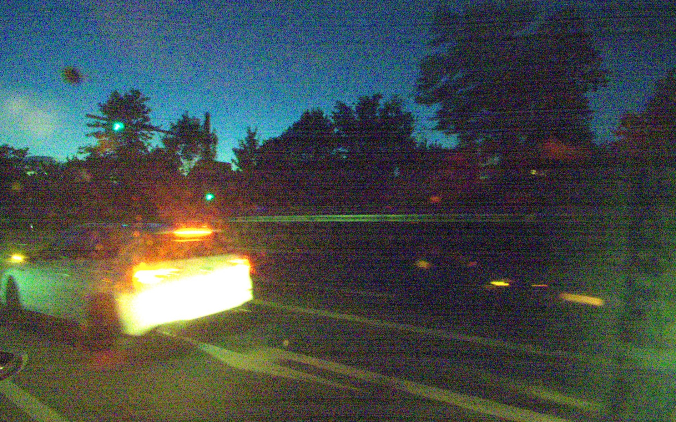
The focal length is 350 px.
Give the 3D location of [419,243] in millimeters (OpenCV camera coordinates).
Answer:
(3222, 1247, 13845)

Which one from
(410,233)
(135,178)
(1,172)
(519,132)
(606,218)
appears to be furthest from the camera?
(1,172)

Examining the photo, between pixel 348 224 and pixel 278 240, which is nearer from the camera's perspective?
pixel 278 240

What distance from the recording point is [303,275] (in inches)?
379

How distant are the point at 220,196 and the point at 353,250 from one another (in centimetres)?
1521

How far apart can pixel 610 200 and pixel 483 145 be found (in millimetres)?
8661

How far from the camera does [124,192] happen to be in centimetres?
3344

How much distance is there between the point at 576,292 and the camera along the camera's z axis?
24.6 feet

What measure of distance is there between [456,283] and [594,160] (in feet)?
113

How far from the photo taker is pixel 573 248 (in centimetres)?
1131

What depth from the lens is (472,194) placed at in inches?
651

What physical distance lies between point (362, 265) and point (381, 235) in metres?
3.64

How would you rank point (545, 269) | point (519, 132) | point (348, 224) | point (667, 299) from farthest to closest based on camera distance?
point (348, 224) > point (519, 132) > point (545, 269) > point (667, 299)

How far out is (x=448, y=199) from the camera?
17.1 m

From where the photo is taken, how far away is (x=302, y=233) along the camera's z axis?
17.4 m

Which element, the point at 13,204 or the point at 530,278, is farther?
the point at 13,204

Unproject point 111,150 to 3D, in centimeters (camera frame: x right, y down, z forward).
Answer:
(-2092, -536, 3252)

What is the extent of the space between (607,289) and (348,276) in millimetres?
5945

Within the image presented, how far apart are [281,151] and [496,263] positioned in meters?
41.2

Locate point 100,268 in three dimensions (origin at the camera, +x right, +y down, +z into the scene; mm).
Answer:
(-2767, 646, 4066)

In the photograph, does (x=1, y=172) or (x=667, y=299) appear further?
(x=1, y=172)

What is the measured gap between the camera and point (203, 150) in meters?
29.4

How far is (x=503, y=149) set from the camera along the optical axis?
1698cm
